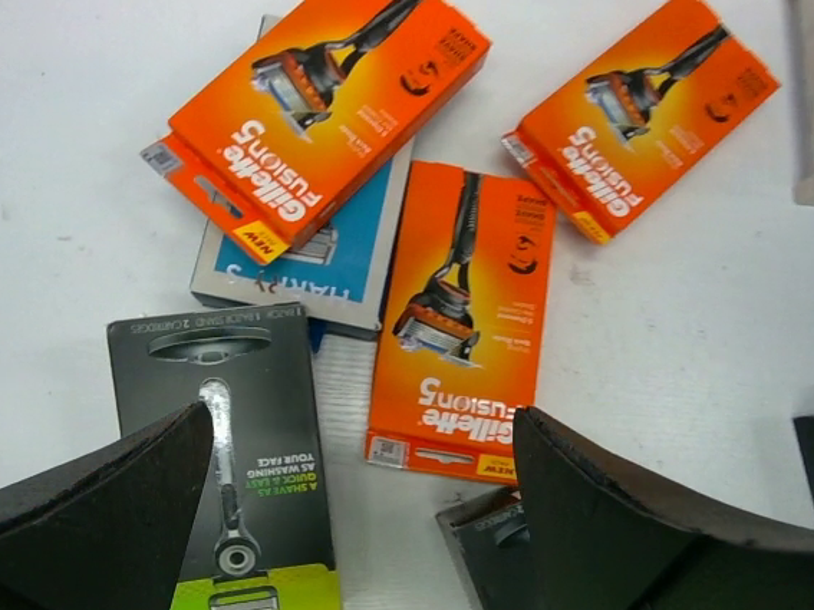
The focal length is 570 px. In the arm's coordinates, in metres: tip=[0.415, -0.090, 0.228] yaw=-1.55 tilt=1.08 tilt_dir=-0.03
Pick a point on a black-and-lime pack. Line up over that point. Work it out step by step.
Black-and-lime pack: at (257, 602)
Where the gripper would land: (346, 441)
Error right in the image: about -0.045 m
Error up in the image: about -0.083 m
Image right, in the arm's axes = (cos(yaw), sin(yaw)) = (cos(-1.55), sin(-1.55)) = (0.021, -1.000)
Image up, in the arm's axes = (-sin(yaw), cos(yaw)) = (1.000, 0.021)
Move = error right * image right + error up * image up = -0.045 * (0.021, -1.000) + (-0.083) * (1.000, 0.021) = (-0.084, 0.043) m
Goal = tip + move = (0.415, -0.090) + (-0.084, 0.043) = (0.331, -0.047) m
Length of the move = sqrt((-0.084)^2 + 0.043^2) = 0.094 m
Lined up already (within 0.02 m)? 0.094 >= 0.02, so no
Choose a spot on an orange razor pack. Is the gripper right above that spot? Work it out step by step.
Orange razor pack: at (286, 135)
Where the gripper would land: (346, 441)
Error right in the image: about -0.040 m
Error up in the image: about 0.170 m
Image right, in the arm's axes = (cos(yaw), sin(yaw)) = (cos(-1.55), sin(-1.55)) = (0.021, -1.000)
Image up, in the arm's axes = (-sin(yaw), cos(yaw)) = (1.000, 0.021)
Move = error right * image right + error up * image up = -0.040 * (0.021, -1.000) + 0.170 * (1.000, 0.021) = (0.169, 0.044) m
Goal = tip + move = (0.415, -0.090) + (0.169, 0.044) = (0.584, -0.046) m
Length of the move = sqrt(0.169^2 + 0.044^2) = 0.175 m
Lined up (within 0.02 m)? 0.175 >= 0.02, so no
